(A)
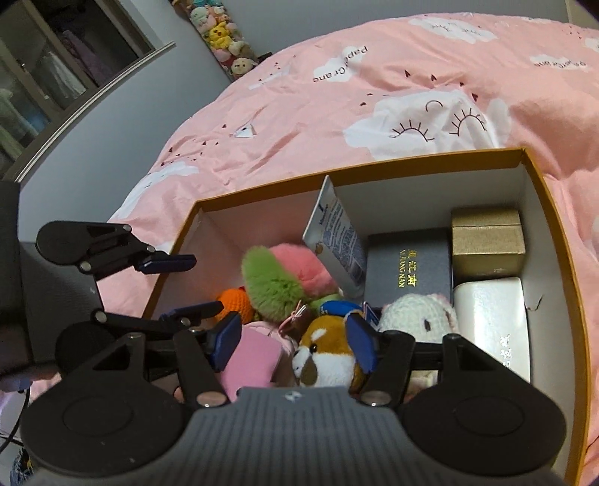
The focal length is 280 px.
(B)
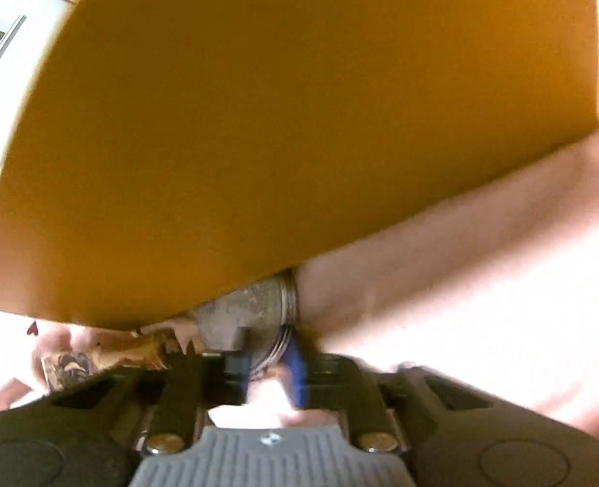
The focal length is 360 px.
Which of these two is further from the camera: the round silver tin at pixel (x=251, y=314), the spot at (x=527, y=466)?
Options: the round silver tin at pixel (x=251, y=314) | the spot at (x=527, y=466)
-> the round silver tin at pixel (x=251, y=314)
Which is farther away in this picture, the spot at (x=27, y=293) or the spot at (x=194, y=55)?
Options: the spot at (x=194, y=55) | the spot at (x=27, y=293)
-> the spot at (x=27, y=293)
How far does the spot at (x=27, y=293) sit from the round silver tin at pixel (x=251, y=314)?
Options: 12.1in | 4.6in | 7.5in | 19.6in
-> 4.6in
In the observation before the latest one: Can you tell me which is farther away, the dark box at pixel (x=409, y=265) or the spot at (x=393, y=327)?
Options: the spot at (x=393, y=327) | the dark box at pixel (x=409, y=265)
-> the dark box at pixel (x=409, y=265)
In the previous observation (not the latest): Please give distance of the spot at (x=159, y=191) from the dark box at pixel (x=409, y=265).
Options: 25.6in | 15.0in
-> 15.0in
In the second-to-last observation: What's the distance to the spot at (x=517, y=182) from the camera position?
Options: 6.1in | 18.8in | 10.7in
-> 6.1in
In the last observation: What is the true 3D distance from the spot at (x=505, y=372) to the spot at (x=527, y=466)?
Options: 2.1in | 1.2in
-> 2.1in
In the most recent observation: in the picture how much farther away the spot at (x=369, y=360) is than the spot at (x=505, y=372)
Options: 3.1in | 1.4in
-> 1.4in
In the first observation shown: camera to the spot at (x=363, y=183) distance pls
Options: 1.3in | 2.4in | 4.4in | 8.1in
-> 8.1in
